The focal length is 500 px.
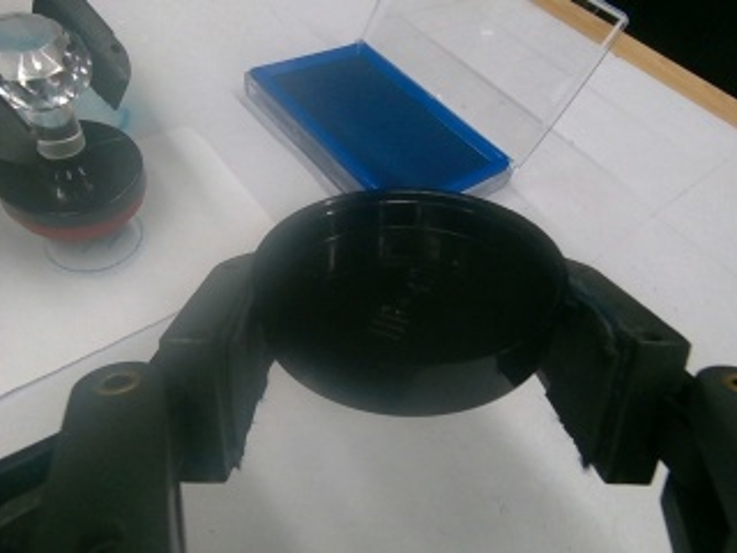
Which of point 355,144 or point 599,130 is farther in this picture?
point 599,130

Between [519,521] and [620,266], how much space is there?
148 millimetres

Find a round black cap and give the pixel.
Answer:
[406,291]

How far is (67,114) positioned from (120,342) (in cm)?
8.2

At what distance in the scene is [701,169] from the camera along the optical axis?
1.086 ft

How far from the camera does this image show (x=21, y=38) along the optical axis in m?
0.153

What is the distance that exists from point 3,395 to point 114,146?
9.6 cm

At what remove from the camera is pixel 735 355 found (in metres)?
0.237

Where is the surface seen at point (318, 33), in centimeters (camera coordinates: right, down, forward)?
(-3.5, -17.1, 35.0)

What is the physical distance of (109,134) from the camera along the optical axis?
18.8 centimetres

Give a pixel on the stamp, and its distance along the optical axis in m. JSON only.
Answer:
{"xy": [63, 162], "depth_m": 0.172}

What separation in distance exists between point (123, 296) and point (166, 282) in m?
0.017

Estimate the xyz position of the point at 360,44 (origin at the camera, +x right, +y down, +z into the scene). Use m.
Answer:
(-0.005, -0.148, 0.318)

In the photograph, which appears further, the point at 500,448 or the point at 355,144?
the point at 355,144

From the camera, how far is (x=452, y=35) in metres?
0.384

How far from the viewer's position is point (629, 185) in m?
0.305

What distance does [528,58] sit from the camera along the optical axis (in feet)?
1.259

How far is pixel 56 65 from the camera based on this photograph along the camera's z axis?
6.19 inches

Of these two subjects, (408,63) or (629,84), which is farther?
(629,84)
